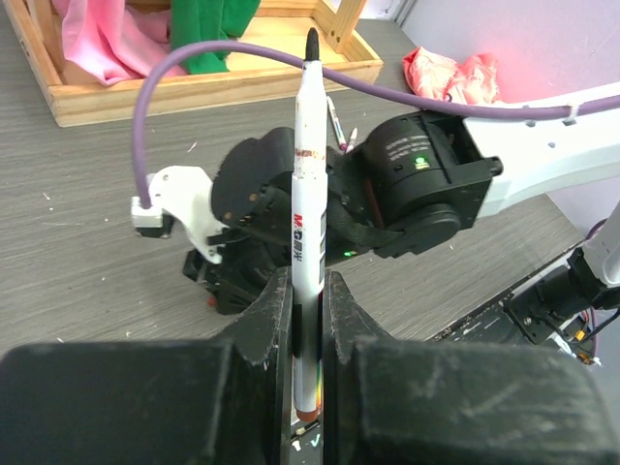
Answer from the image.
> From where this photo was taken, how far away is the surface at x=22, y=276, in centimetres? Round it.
36 cm
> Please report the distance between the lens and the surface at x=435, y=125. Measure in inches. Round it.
10 in
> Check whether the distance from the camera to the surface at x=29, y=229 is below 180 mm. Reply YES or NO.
NO
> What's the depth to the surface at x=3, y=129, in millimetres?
437 mm
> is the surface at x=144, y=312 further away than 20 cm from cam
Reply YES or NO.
YES
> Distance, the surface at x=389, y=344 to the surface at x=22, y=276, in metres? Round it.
0.44 m
